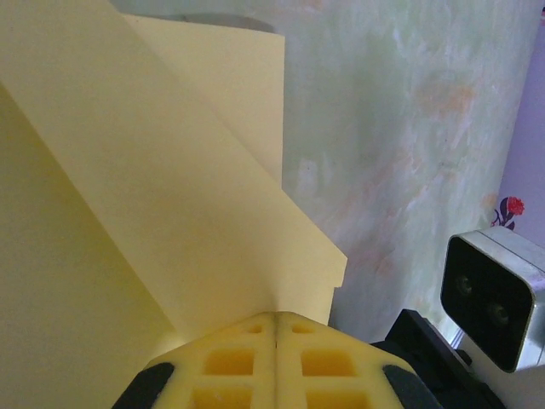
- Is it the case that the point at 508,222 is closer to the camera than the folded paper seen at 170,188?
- no
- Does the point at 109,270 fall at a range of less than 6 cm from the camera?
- no
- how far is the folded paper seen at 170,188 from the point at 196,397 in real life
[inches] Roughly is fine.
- 2 in
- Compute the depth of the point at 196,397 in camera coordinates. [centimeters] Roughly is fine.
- 6 cm
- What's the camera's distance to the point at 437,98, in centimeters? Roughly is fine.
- 22 cm
